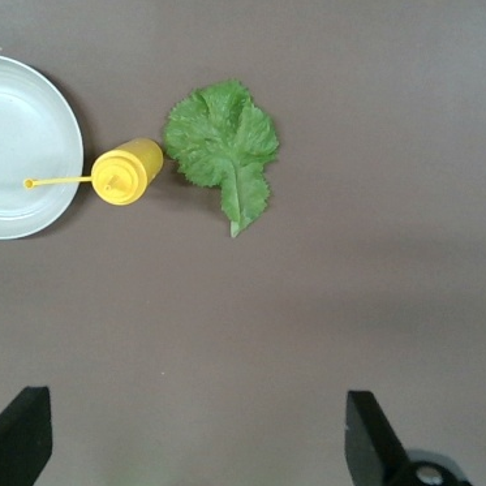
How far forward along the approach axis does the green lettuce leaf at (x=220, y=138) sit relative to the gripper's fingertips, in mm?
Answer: 403 mm in the pointing direction.
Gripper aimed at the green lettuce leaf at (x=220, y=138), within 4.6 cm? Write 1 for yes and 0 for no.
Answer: 0
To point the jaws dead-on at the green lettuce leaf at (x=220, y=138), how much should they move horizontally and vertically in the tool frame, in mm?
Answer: Shift 3 mm left and 101 mm up.
